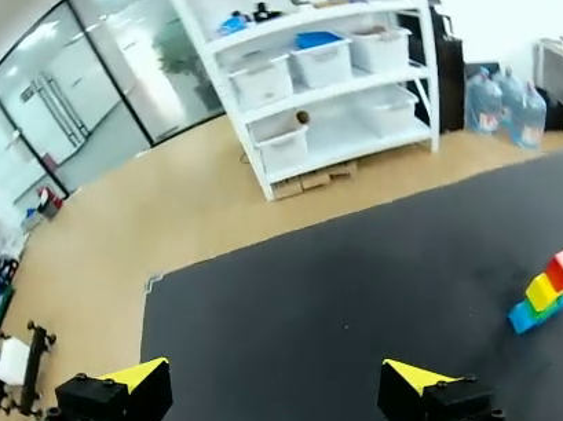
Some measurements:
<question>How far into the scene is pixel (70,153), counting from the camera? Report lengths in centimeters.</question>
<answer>Roughly 285.8 centimeters from the viewpoint.</answer>
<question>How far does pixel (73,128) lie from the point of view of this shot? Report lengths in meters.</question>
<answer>Estimated at 2.682 meters.</answer>
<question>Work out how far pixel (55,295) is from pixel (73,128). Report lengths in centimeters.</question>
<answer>The distance is about 199.2 centimeters.</answer>
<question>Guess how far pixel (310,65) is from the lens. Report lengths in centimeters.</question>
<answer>About 128.4 centimeters from the camera.</answer>
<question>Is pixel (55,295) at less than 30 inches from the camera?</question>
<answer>no</answer>
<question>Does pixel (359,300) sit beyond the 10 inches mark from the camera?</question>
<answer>yes</answer>
